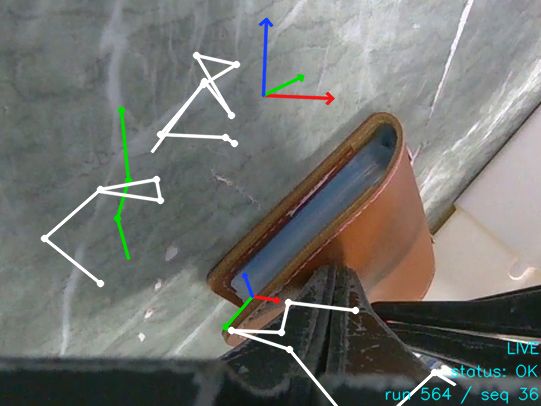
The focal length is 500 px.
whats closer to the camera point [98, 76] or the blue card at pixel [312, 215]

point [98, 76]

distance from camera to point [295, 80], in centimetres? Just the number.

11.8

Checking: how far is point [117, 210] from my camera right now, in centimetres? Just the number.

10.9

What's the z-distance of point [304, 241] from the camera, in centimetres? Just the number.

14.5

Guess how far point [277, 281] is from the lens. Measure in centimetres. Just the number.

14.4

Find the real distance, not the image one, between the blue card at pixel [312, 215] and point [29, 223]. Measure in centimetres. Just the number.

7.4

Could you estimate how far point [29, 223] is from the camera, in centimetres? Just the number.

9.8

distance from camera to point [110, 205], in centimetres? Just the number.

10.8

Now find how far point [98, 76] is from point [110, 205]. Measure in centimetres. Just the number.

2.9

